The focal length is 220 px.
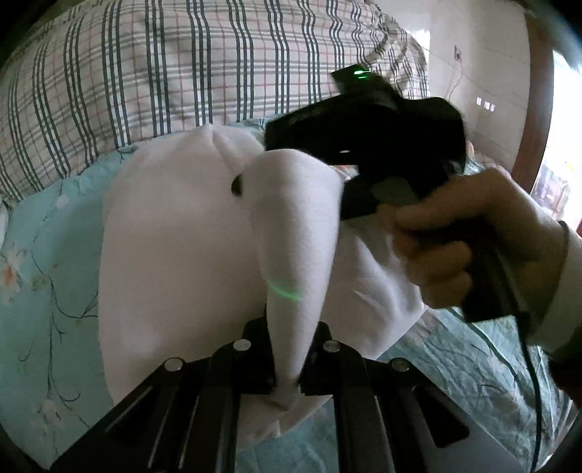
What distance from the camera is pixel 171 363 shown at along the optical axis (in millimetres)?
66

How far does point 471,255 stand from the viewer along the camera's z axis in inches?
3.56

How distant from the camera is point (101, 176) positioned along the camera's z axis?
0.272 metres

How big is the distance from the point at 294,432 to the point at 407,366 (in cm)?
9.8

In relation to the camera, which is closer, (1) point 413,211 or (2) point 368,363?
(2) point 368,363

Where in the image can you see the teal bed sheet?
[47,254]

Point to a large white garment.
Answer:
(174, 254)

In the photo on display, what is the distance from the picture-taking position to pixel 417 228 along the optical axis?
0.115 meters

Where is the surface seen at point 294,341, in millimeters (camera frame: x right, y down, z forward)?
(3, 33, 72)

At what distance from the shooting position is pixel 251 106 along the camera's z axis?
1.220 feet

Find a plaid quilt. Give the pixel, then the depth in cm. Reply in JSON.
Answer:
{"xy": [164, 72], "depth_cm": 25.5}

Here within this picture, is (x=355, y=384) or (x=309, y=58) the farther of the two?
(x=309, y=58)

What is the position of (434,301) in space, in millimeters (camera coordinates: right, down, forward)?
(87, 33, 110)

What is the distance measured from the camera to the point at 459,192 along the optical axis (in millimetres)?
96

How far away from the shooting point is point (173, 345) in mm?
108

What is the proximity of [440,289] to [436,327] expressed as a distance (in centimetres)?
7.1

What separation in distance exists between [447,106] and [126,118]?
1.434 feet

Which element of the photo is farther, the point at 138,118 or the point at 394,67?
the point at 394,67

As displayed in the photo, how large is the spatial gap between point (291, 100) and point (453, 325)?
0.468m

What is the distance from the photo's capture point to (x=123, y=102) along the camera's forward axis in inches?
9.81
